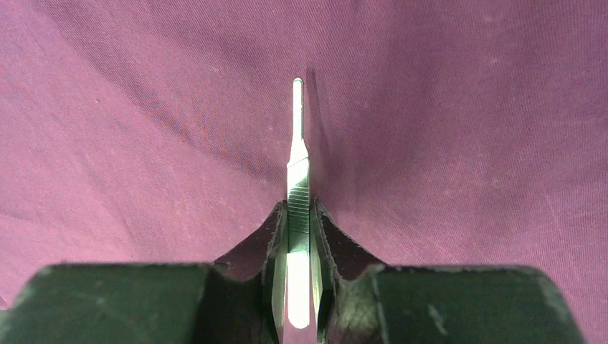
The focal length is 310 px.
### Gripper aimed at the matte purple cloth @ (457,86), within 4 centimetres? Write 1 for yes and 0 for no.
0

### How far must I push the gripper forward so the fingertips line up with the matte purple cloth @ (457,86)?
approx. 1.1 centimetres

